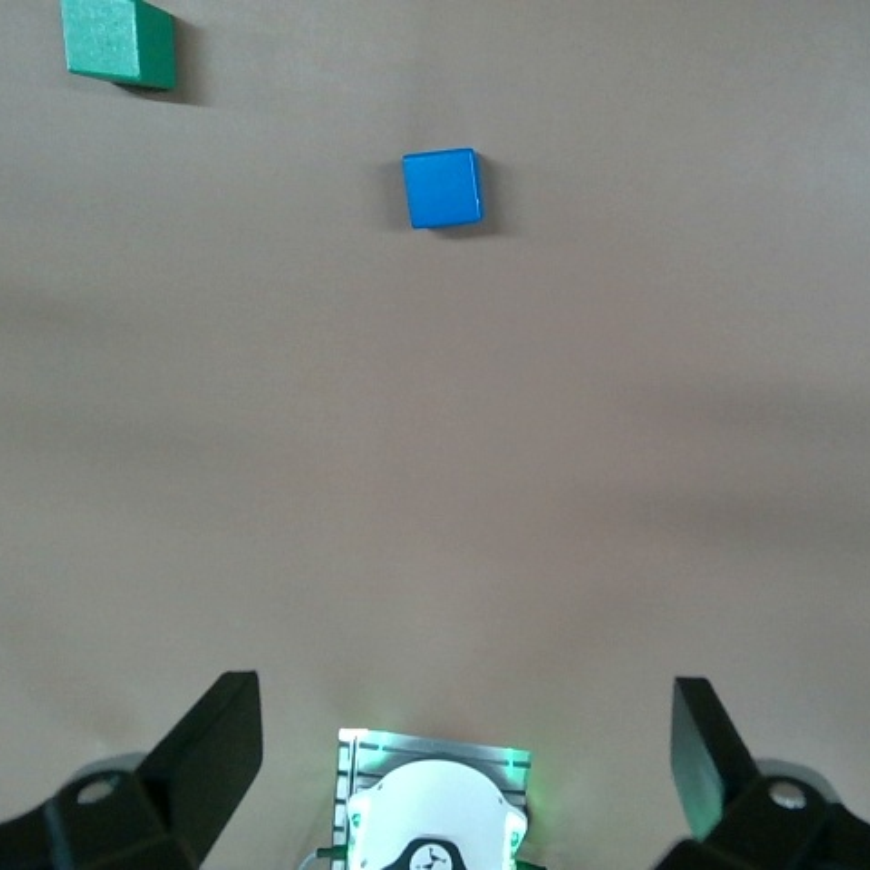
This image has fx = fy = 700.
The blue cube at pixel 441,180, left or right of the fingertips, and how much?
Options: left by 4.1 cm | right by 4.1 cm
left by 4.1 cm
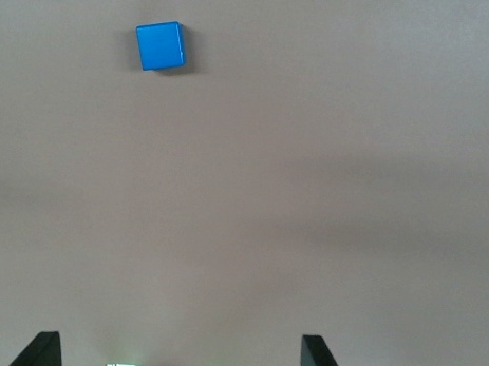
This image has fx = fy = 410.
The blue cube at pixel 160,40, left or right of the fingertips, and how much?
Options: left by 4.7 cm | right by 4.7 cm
left by 4.7 cm
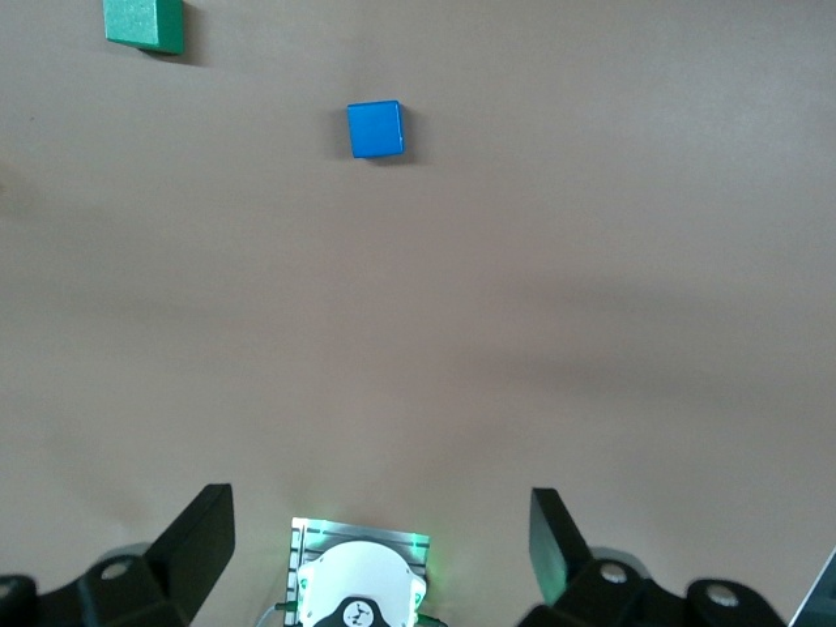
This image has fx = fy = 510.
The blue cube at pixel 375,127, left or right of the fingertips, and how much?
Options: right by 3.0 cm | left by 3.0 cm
left by 3.0 cm
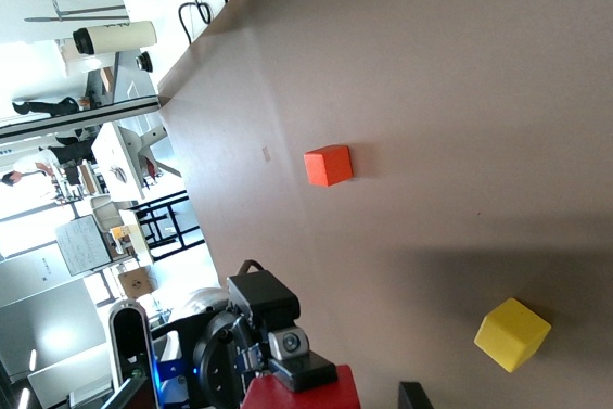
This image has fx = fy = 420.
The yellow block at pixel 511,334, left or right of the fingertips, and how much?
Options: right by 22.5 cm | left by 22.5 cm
right by 22.5 cm
